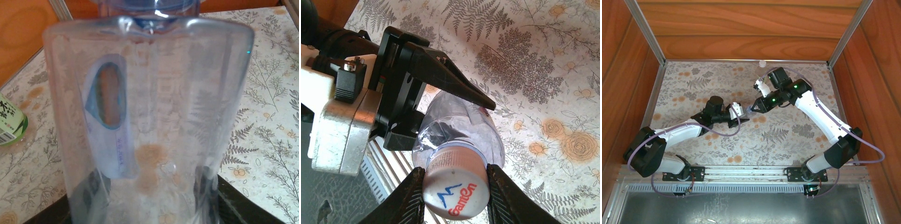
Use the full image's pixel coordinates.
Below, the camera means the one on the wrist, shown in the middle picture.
Query: Camera-to-white cap at pixel x=455, y=182 range?
Result: 8.0 cm.
